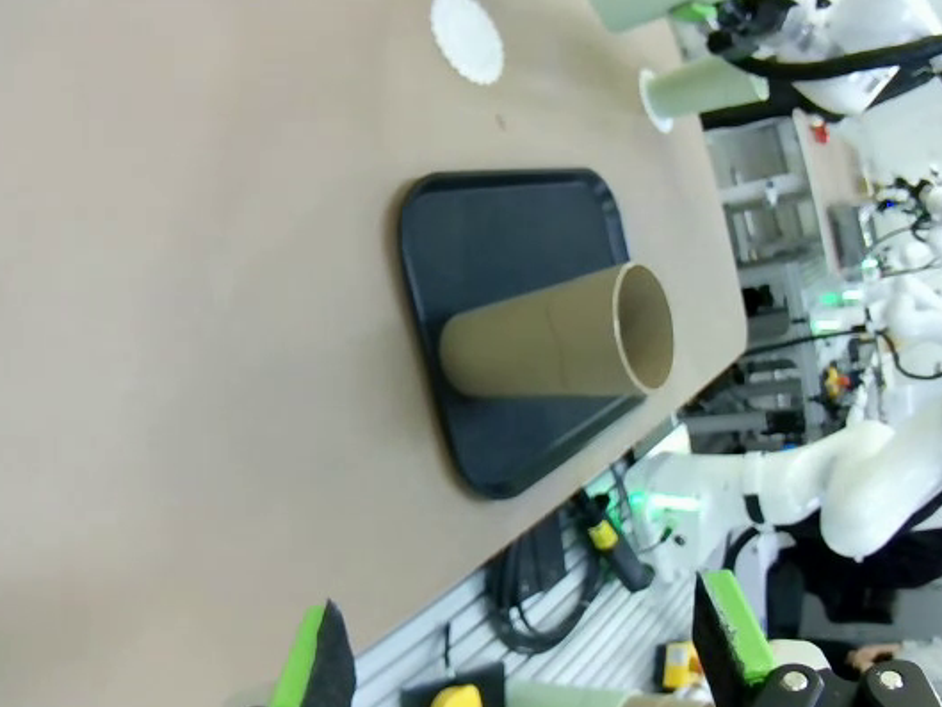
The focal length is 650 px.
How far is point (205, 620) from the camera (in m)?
0.32
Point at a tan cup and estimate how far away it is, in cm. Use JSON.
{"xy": [592, 335], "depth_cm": 38.5}
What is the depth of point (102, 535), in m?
0.28
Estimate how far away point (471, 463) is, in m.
0.50
